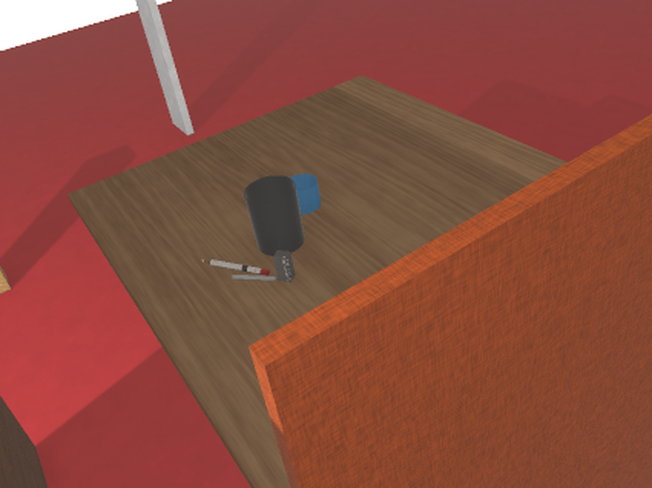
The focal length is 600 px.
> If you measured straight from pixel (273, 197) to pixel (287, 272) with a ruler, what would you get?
roughly 171 millimetres
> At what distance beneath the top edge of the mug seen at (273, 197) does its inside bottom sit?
roughly 109 millimetres
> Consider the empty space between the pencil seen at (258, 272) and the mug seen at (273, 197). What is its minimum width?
roughly 43 millimetres
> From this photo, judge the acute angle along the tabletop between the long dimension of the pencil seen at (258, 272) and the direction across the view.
roughly 23 deg
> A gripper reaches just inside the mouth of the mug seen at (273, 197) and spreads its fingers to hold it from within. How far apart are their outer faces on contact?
roughly 89 millimetres
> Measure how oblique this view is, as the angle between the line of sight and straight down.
roughly 52 deg
